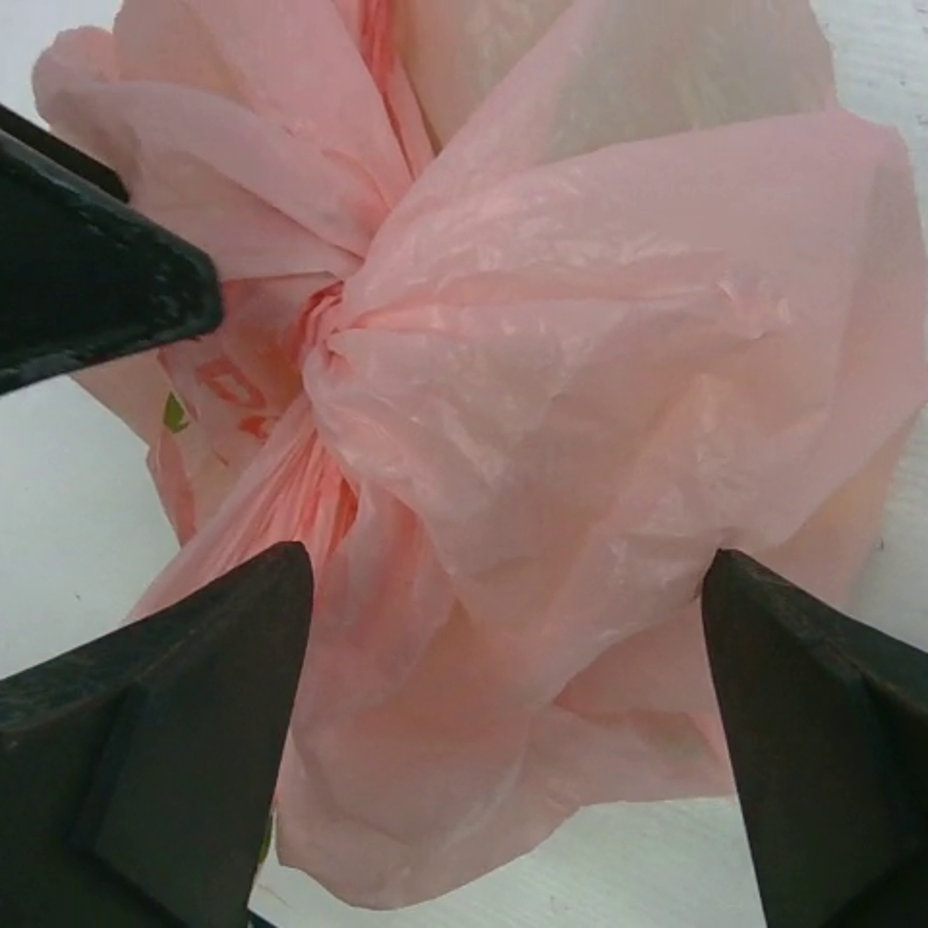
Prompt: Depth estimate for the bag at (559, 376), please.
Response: The depth is 0.127m.

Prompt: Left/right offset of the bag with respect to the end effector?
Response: Close to 0.009m right.

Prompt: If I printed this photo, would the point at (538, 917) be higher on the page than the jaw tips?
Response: No.

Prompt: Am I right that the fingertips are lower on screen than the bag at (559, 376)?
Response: Yes.

